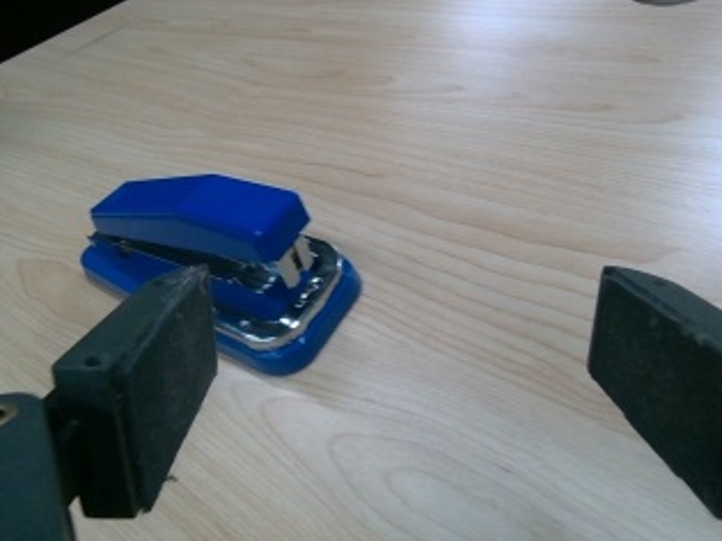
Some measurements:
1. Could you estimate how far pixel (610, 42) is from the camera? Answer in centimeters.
Approx. 31.1 centimeters
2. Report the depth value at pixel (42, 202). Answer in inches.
Approx. 11.7 inches
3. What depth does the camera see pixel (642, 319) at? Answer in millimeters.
Approx. 81 millimeters
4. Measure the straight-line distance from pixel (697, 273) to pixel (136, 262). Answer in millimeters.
Approx. 228 millimeters
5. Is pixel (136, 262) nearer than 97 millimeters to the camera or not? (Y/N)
N
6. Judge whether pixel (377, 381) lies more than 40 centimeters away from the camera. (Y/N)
N
